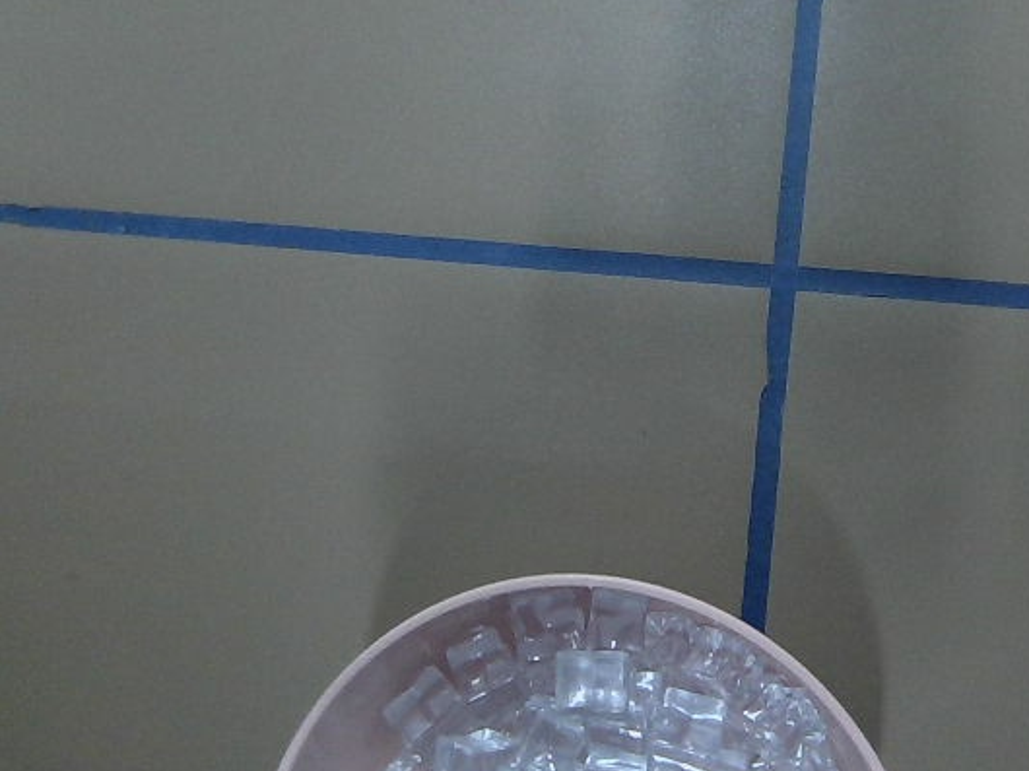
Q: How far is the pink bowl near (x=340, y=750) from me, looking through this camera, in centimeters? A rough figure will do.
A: 30 centimeters
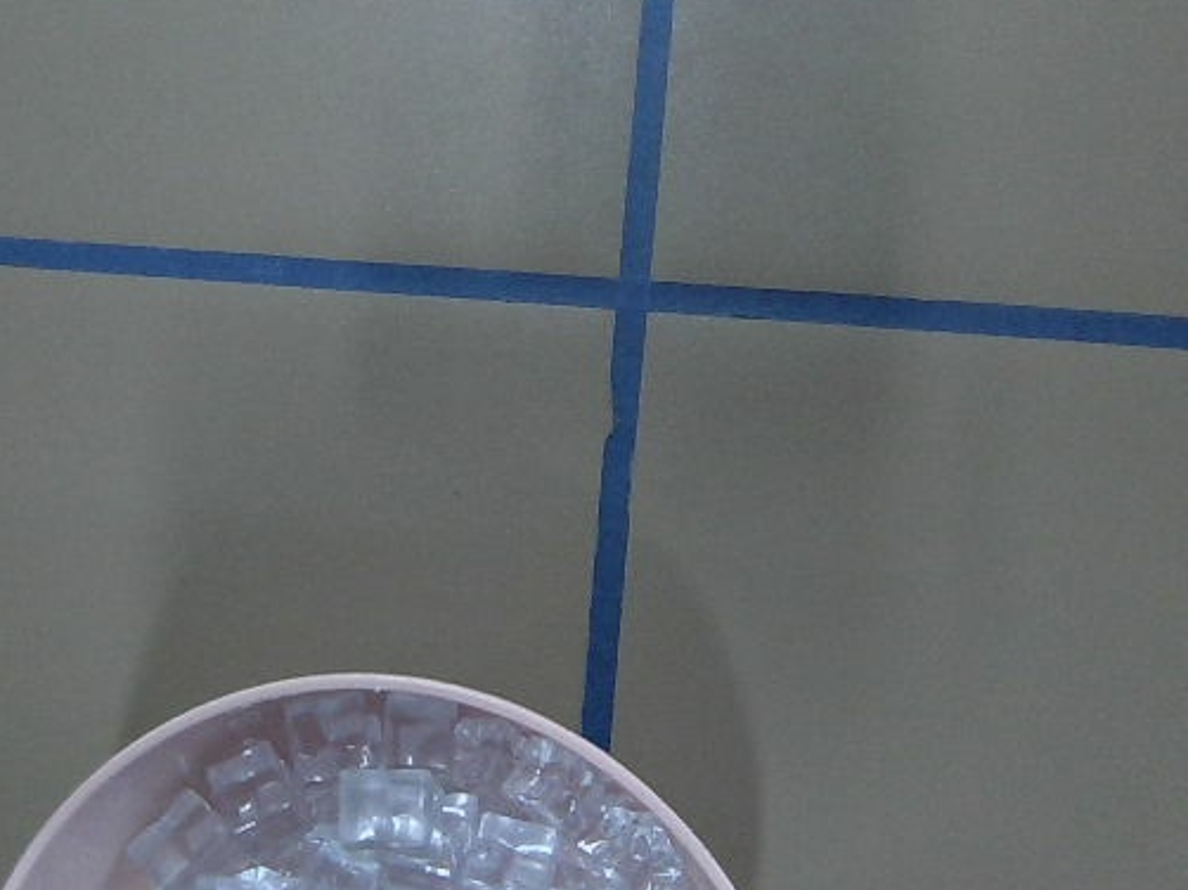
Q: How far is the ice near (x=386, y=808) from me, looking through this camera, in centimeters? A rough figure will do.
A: 28 centimeters
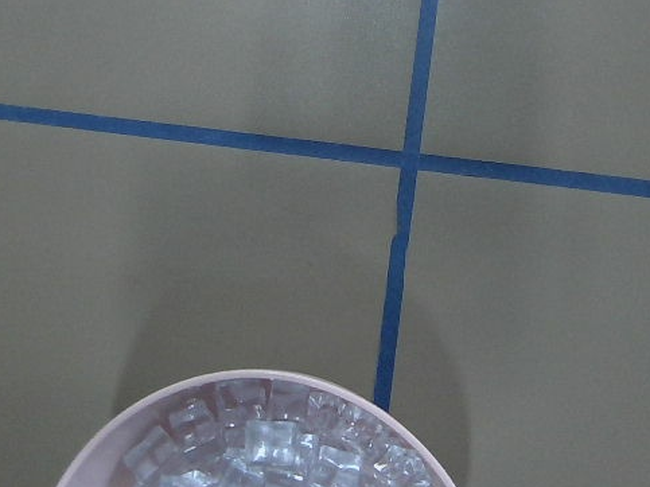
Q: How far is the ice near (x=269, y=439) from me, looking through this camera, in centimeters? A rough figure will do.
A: 29 centimeters
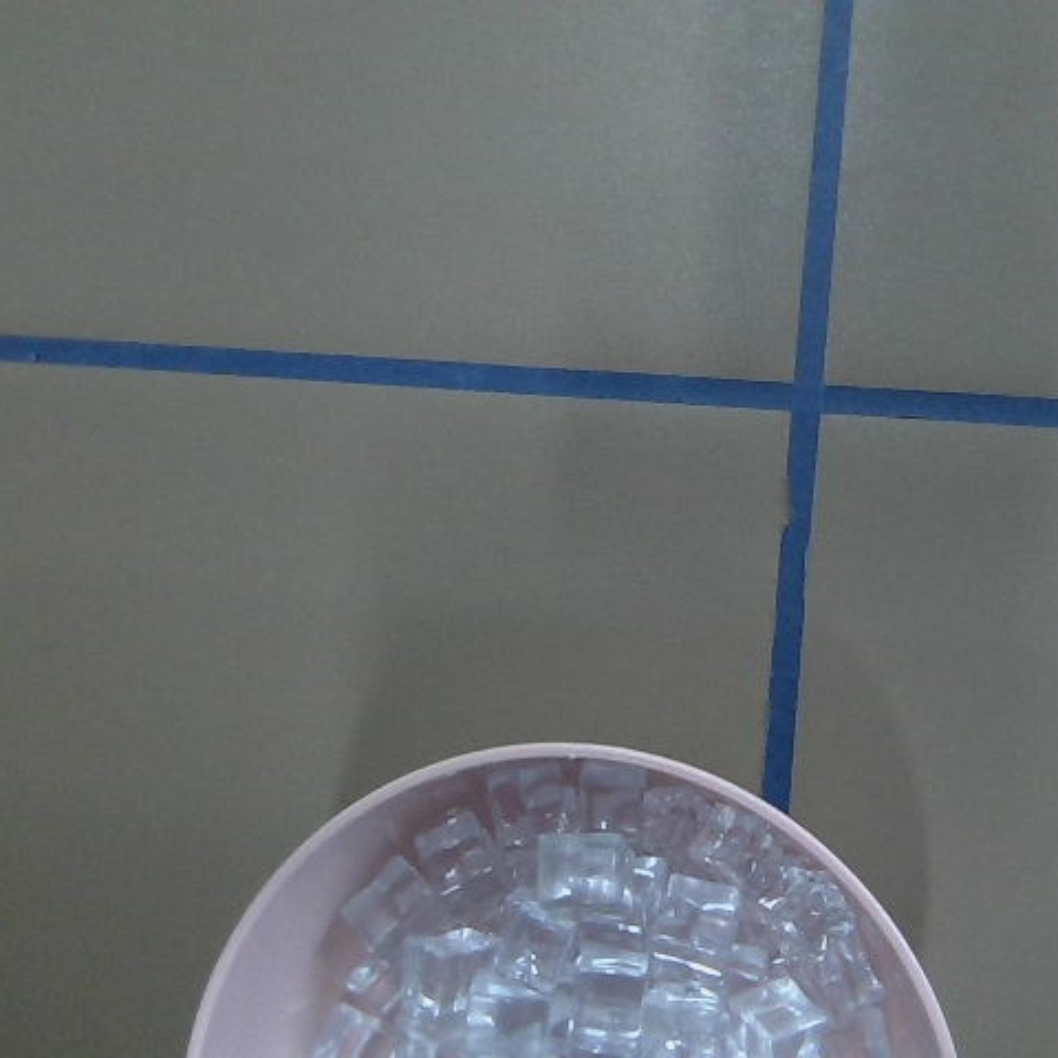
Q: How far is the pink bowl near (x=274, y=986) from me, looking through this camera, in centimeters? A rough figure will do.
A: 29 centimeters
